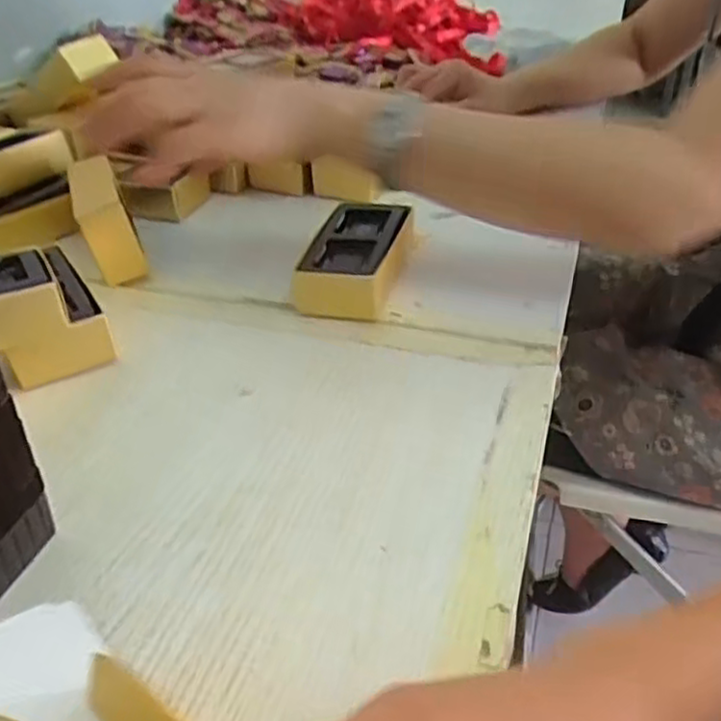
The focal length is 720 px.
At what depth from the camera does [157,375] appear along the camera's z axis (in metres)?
0.422

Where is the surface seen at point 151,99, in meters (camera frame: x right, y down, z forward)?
(-0.126, -0.157, 0.431)

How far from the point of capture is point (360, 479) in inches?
13.54

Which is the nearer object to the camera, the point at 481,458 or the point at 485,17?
the point at 481,458

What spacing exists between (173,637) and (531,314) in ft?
0.939

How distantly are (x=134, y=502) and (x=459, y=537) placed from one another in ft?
0.501

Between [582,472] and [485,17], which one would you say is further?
[485,17]

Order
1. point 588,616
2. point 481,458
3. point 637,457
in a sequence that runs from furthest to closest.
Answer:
point 588,616 > point 637,457 > point 481,458

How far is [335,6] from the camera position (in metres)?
1.101

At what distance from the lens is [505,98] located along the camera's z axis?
30.94 inches

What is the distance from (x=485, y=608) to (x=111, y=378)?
25.1 centimetres

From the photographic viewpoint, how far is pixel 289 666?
263mm

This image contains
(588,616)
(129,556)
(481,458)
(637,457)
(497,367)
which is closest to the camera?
(129,556)

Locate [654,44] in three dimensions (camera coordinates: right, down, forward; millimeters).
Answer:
(339, -365, 826)

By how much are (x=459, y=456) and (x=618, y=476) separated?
43.7 cm

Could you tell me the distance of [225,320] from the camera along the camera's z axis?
0.460 m

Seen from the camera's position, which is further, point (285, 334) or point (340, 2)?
point (340, 2)

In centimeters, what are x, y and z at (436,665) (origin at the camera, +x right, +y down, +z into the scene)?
(2.8, 11.2, 26.2)

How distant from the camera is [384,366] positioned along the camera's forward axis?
0.413m

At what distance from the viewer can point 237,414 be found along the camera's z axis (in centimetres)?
38.6

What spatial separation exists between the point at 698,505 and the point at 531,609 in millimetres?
462

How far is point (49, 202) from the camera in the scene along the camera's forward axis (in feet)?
1.715
